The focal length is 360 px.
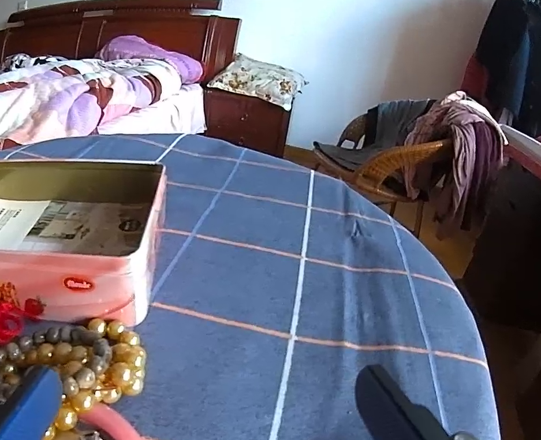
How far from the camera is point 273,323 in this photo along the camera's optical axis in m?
0.210

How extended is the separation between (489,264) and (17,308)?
159.5 cm

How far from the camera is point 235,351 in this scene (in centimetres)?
18.4

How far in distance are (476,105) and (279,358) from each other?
113.8cm

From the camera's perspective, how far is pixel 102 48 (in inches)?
79.30

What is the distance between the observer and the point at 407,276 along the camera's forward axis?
0.902 ft

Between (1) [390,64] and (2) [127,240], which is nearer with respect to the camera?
(2) [127,240]

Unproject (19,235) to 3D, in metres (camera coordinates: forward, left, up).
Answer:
(0.232, 0.199, -0.007)

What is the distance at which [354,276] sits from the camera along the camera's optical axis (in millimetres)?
269

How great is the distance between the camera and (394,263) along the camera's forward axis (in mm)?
290

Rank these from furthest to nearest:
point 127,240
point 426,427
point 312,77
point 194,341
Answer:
point 312,77 → point 127,240 → point 194,341 → point 426,427

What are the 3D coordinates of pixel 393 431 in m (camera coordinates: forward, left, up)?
(0.078, -0.036, -0.054)

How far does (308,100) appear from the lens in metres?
2.330

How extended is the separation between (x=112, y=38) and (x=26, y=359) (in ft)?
8.090

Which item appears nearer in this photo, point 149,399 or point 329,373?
point 149,399

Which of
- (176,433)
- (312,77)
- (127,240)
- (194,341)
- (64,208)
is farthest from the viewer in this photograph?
(312,77)

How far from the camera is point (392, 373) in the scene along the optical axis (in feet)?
0.595

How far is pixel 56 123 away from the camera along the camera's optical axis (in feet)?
2.371

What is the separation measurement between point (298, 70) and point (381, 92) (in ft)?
1.894

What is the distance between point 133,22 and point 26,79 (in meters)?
1.167

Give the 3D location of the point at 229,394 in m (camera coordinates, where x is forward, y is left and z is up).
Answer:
(0.158, 0.018, -0.085)

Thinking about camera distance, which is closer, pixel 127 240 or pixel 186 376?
pixel 186 376

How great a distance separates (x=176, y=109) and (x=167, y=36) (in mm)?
782
